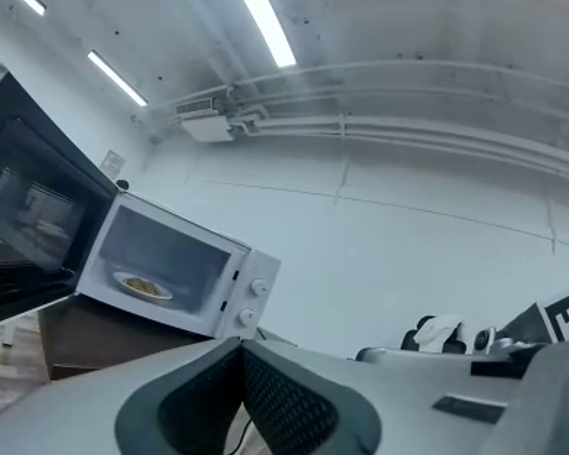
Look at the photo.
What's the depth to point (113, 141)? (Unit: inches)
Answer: Estimated at 133.1 in.
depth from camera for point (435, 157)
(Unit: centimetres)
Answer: Roughly 240.5 cm from the viewpoint.
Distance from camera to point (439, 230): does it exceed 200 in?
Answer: No
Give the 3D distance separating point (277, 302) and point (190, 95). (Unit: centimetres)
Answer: 302.2 cm
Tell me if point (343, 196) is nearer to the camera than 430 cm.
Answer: Yes
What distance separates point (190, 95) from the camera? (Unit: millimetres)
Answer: About 2717 mm from the camera.
